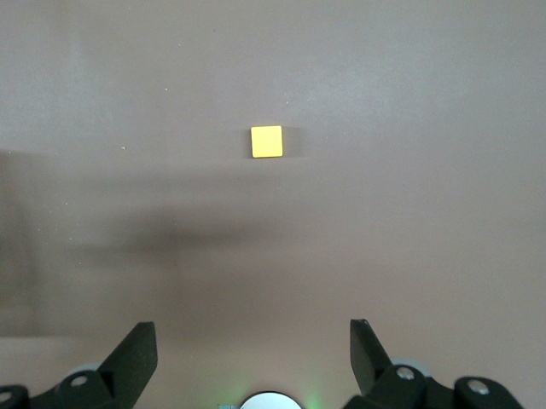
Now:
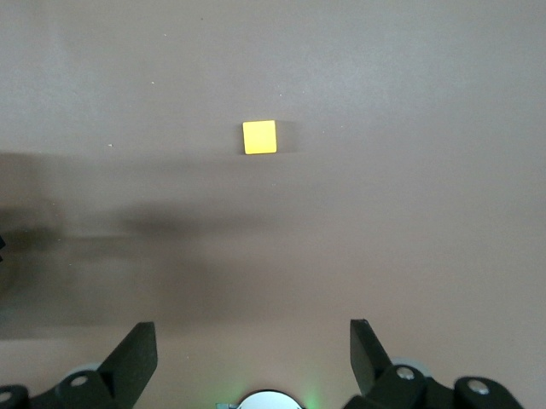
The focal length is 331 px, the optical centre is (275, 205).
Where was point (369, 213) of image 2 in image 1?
[371, 216]
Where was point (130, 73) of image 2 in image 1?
[145, 80]
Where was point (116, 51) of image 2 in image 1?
[132, 59]
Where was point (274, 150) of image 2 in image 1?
[280, 154]
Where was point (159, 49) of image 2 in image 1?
[173, 58]
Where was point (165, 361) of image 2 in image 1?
[168, 361]
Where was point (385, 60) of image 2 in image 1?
[386, 70]
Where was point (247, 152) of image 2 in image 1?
[255, 155]
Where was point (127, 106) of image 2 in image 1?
[141, 110]
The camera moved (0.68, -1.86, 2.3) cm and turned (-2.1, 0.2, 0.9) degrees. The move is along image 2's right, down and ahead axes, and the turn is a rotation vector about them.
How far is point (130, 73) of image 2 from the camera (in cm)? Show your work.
Same point in image 1: (145, 80)
Lens distortion: small
With the camera's turn undone = (145, 80) rotated by (2.1, -0.2, -0.9) degrees = (140, 68)
Disparity in x = 140 - 130 = 10 px
Pixels from centre = 140 - 275 = -135 px
Depth = (focal length * move right - pixels from centre * move ahead) / disparity = (331 * 0.68 - (-135) * 2.3) / 10 = (225.08 - (-310.5)) / 10 = 535.58 / 10 = 53.6 cm
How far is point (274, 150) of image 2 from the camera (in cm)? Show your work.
Same point in image 1: (280, 154)
Lens distortion: small
With the camera's turn undone = (280, 154) rotated by (2.1, -0.2, -0.9) degrees = (278, 141)
Disparity in y = 141 - 150 = -9 px, too small to triangulate
Depth by eye ≈ 53.4 cm
